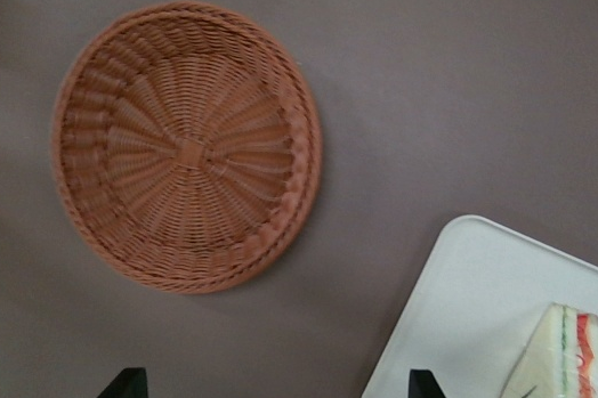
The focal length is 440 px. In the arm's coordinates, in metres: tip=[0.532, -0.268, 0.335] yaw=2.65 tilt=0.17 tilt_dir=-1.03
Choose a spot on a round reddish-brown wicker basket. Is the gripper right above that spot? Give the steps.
Round reddish-brown wicker basket: pixel (188, 145)
Going straight down, the gripper lands at: (345, 256)
Gap right in the image ≈ -0.170 m
Gap up in the image ≈ 0.125 m
Image right, in the arm's axes = (cos(yaw), sin(yaw)) = (cos(2.65), sin(2.65)) = (-0.882, 0.472)
Image up, in the arm's axes = (-sin(yaw), cos(yaw)) = (-0.472, -0.882)
Move = gap right · image right + gap up · image up = -0.170 · (-0.882, 0.472) + 0.125 · (-0.472, -0.882) = (0.091, -0.190) m
Goal = tip + move = (0.532, -0.268) + (0.091, -0.190) = (0.623, -0.458) m
Length of the move = √(0.091² + (-0.190)²) = 0.211 m
Lined up (within 0.02 m)? 0.211 ≥ 0.02, so no
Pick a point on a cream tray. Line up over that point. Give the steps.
Cream tray: pixel (483, 297)
Going straight down, the gripper lands at: (345, 256)
Gap right in the image ≈ 0.147 m
Gap up in the image ≈ -0.043 m
Image right, in the arm's axes = (cos(yaw), sin(yaw)) = (cos(2.65), sin(2.65)) = (-0.882, 0.472)
Image up, in the arm's axes = (-sin(yaw), cos(yaw)) = (-0.472, -0.882)
Move = gap right · image right + gap up · image up = 0.147 · (-0.882, 0.472) + (-0.043) · (-0.472, -0.882) = (-0.109, 0.107) m
Goal = tip + move = (0.532, -0.268) + (-0.109, 0.107) = (0.423, -0.161) m
Length of the move = √((-0.109)² + 0.107²) = 0.153 m
Lined up already (within 0.02 m)? 0.153 ≥ 0.02, so no
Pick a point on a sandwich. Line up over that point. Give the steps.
Sandwich: pixel (554, 376)
Going straight down, the gripper lands at: (345, 256)
Gap right in the image ≈ 0.201 m
Gap up in the image ≈ -0.108 m
Image right, in the arm's axes = (cos(yaw), sin(yaw)) = (cos(2.65), sin(2.65)) = (-0.882, 0.472)
Image up, in the arm's axes = (-sin(yaw), cos(yaw)) = (-0.472, -0.882)
Move = gap right · image right + gap up · image up = 0.201 · (-0.882, 0.472) + (-0.108) · (-0.472, -0.882) = (-0.126, 0.190) m
Goal = tip + move = (0.532, -0.268) + (-0.126, 0.190) = (0.406, -0.078) m
Length of the move = √((-0.126)² + 0.190²) = 0.228 m
Lined up already (within 0.02 m)? 0.228 ≥ 0.02, so no
